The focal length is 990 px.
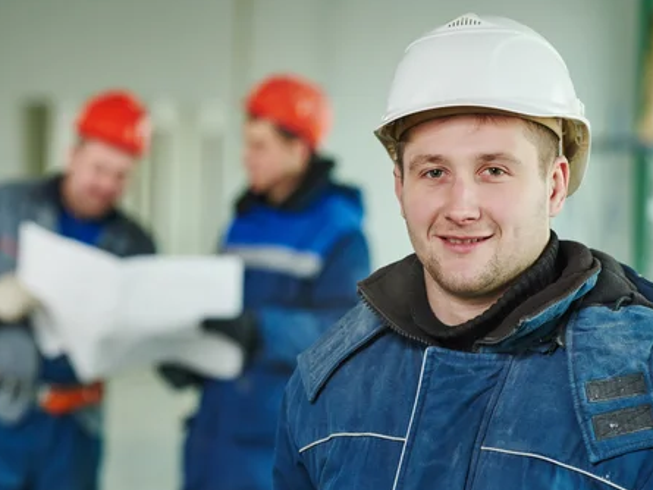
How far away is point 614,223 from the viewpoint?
23.9ft

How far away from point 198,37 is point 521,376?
7237mm

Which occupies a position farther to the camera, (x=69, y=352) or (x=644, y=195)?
(x=644, y=195)

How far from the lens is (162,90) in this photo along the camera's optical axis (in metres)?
8.25

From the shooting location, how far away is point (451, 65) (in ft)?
4.50

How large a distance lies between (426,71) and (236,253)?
168 centimetres

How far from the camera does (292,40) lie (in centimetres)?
790

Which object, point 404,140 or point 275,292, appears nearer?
point 404,140

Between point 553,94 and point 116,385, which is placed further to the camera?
point 116,385

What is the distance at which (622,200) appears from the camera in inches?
287

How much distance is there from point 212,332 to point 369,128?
5.06 meters

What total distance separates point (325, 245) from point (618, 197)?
494cm

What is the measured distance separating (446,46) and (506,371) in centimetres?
46

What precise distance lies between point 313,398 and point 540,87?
0.57 m

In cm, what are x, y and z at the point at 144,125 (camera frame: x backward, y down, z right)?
(-318, -38, -59)

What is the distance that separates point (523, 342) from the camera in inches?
51.7

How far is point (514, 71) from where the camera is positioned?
4.43 ft

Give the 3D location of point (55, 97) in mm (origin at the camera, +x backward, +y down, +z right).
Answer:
(-8354, -1248, -2298)

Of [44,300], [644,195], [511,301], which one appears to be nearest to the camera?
[511,301]

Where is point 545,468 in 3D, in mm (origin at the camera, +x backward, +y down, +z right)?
(-1235, 278, 272)

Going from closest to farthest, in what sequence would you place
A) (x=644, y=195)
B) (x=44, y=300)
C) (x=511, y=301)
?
(x=511, y=301)
(x=44, y=300)
(x=644, y=195)

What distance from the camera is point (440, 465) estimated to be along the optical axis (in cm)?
130

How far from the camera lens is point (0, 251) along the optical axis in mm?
3022
